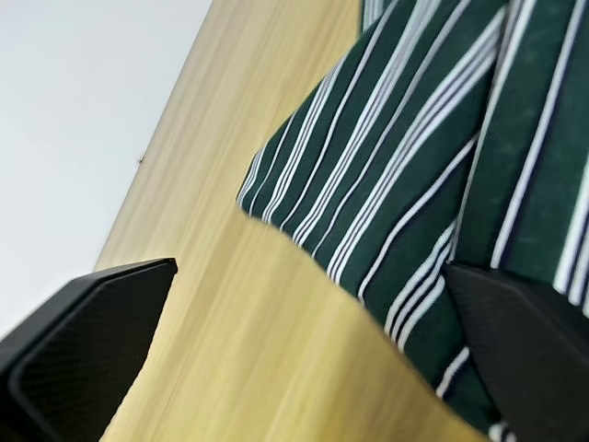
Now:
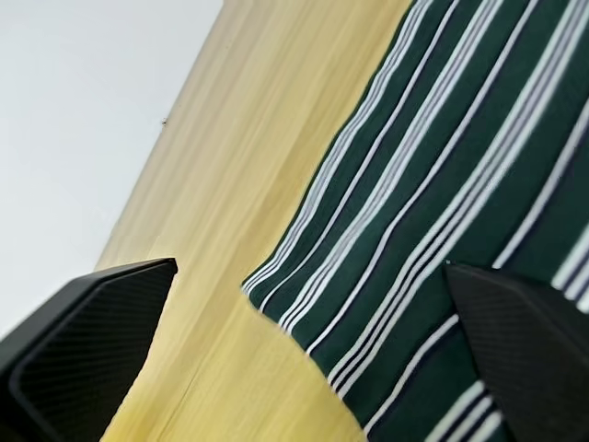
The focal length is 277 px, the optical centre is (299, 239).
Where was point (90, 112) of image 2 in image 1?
[65, 155]
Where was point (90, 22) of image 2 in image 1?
[63, 74]
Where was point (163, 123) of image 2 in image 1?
[139, 162]
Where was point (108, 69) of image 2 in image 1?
[81, 115]
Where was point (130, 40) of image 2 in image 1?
[101, 88]
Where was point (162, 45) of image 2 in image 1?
[132, 90]
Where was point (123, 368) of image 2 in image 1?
on the gripper
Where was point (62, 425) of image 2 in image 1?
on the gripper
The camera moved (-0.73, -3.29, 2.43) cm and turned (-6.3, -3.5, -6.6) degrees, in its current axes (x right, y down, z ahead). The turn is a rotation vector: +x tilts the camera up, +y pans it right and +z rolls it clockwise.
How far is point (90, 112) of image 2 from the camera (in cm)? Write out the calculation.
Match in image 1: (65, 155)
Lens distortion: small
Without the rotation = (65, 155) rotated by (6.3, 3.5, 6.6) degrees = (96, 100)
Shift in y = 100 - 112 = -12 px
Pixels from centre = 100 - 239 = -139 px
Depth = (focal length * move down - pixels from centre * move ahead) / shift = (277 * (-3.29) - (-139) * 2.43) / (-12) = (-911.33 - (-337.77)) / (-12) = -573.56 / (-12) = 47.8 cm
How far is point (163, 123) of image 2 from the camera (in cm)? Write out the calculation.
Match in image 1: (139, 162)
Lens distortion: small
Without the rotation = (139, 162) rotated by (6.3, 3.5, 6.6) degrees = (166, 114)
Shift in y = 114 - 123 = -9 px, too small to triangulate
Estimated depth ≈ 55.3 cm
